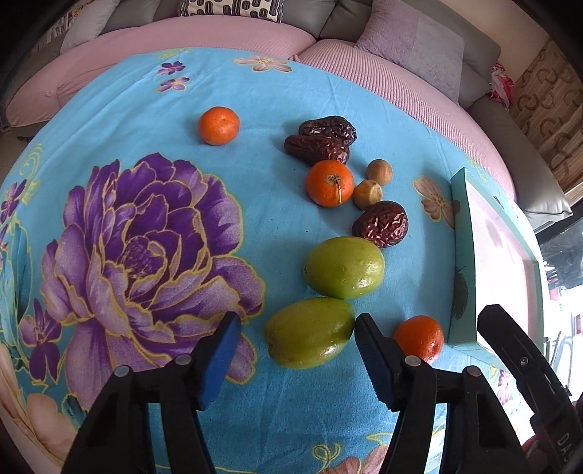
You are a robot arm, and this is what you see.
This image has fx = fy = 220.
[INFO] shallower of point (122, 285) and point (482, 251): point (122, 285)
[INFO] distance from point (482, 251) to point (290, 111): 29.1 cm
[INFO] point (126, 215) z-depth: 12.1 cm
